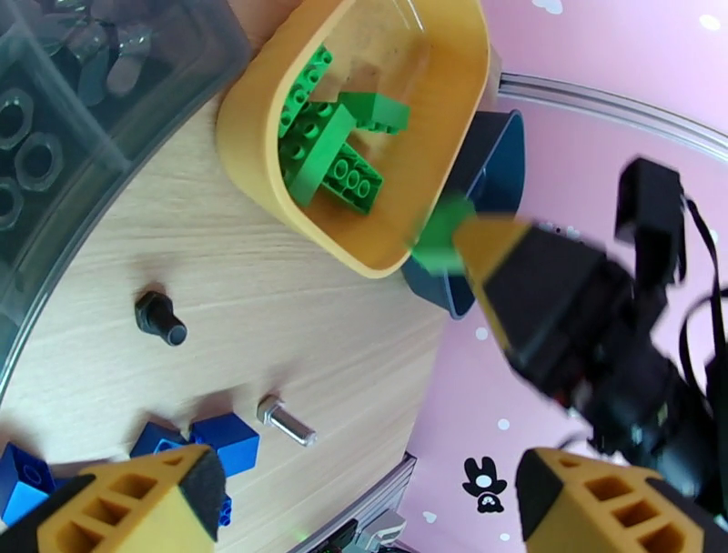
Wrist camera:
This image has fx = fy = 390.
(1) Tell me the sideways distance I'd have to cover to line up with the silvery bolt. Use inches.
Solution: 2.5 inches left
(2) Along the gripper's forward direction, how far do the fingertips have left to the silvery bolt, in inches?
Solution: 5.5 inches
